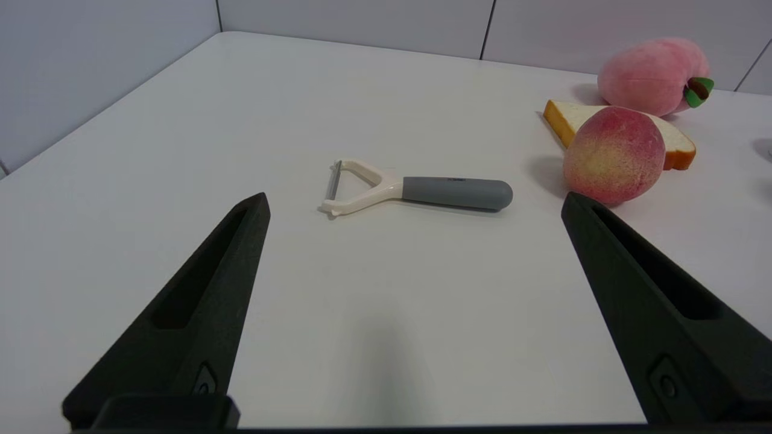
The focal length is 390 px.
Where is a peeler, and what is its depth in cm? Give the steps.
Pixel: (484, 194)
Endpoints: (328, 188), (506, 182)
Size in the image = √((506 - 328)² + (188 - 182)²) = 178 px
Physical size ≈ 13.7 cm
Depth = focal length × physical size / size in the image = 390 × 13.7 / 178 = 30.0 cm
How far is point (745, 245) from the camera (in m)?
0.303
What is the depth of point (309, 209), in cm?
28.4
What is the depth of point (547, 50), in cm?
57.7
